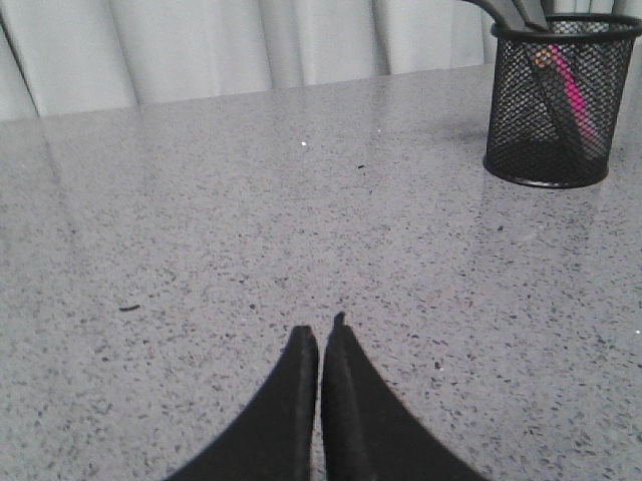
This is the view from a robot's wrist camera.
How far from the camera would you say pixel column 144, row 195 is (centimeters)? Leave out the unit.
35.9

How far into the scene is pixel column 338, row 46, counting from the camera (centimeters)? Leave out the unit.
58.3

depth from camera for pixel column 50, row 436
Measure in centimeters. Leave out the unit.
18.1

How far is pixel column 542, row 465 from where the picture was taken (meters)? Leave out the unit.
0.158

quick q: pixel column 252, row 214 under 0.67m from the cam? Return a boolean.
true

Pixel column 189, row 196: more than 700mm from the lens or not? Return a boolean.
false

